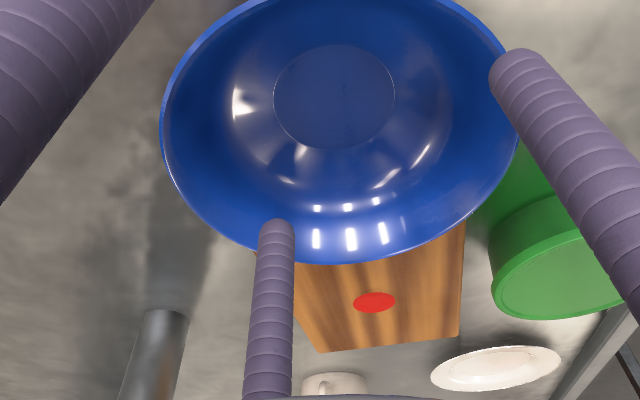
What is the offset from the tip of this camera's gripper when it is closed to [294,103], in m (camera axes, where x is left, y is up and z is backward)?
(0.013, 0.024, -0.089)

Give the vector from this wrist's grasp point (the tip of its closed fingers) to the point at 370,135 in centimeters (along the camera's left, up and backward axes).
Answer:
(-3.5, 0.8, -10.8)

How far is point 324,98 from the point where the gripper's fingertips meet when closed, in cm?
9.1

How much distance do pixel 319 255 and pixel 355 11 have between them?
0.144 metres

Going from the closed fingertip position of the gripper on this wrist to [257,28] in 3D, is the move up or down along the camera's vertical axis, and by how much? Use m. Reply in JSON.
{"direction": "up", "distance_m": 0.048}

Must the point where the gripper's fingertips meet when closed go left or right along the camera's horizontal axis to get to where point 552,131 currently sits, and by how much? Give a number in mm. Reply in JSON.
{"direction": "right", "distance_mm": 59}

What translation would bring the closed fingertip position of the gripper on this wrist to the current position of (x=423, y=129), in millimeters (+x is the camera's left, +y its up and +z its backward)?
(-65, 9, -93)

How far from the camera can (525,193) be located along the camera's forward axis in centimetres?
29.9

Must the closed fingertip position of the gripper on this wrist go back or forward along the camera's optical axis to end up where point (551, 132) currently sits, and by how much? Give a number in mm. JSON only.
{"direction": "back", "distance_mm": 44}

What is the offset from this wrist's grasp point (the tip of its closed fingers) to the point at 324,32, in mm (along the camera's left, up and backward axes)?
(-4, 51, -54)

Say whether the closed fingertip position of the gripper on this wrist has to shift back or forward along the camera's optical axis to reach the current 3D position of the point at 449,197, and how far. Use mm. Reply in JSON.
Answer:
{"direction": "forward", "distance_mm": 88}

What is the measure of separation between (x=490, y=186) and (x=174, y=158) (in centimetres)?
16.1

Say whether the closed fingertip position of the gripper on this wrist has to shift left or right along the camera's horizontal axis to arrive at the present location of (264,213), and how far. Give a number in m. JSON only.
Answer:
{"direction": "left", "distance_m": 0.034}

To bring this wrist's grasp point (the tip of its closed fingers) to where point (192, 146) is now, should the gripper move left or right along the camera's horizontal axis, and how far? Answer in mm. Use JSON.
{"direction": "left", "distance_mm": 64}

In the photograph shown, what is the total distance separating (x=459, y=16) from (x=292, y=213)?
0.157m

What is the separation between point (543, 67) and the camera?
108 mm

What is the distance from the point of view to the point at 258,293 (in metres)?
0.150

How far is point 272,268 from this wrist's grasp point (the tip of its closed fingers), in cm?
6.7

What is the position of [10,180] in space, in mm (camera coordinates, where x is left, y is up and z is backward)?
(38, 2, -46)

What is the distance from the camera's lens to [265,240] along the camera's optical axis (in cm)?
16.6
